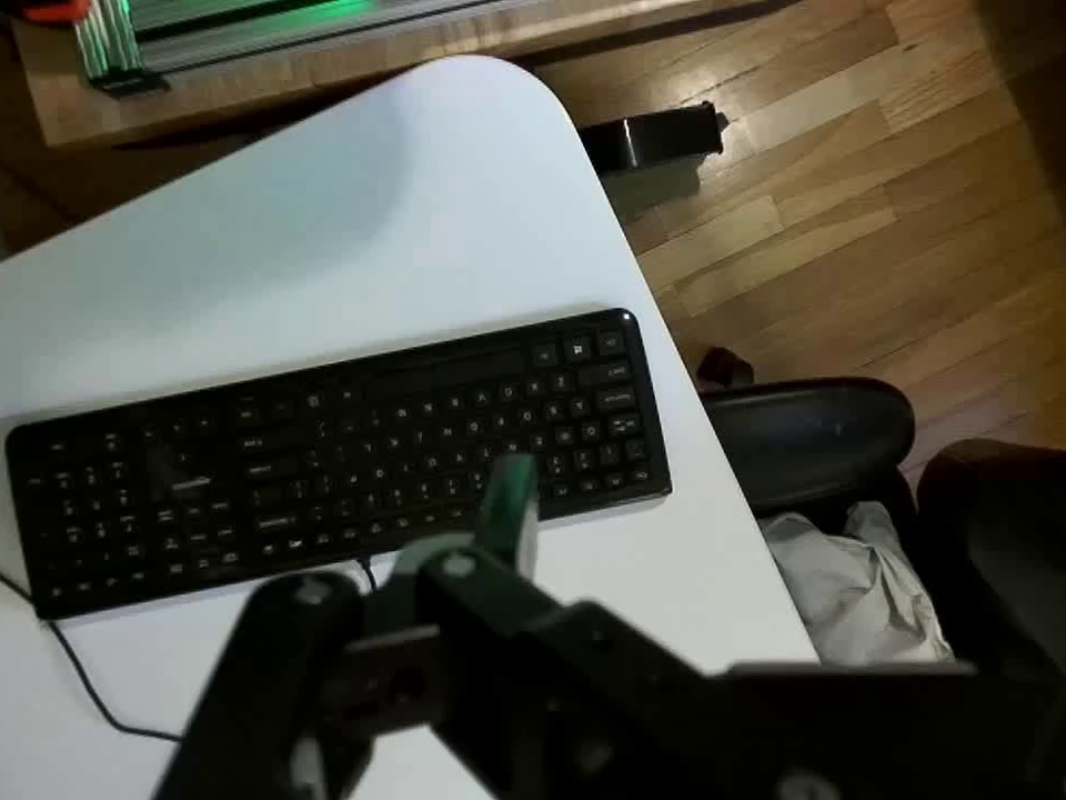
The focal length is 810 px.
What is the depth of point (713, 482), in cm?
60.1
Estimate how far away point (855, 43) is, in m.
1.373
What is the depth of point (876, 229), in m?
1.393
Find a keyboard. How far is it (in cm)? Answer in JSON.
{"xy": [323, 456], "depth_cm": 57.2}
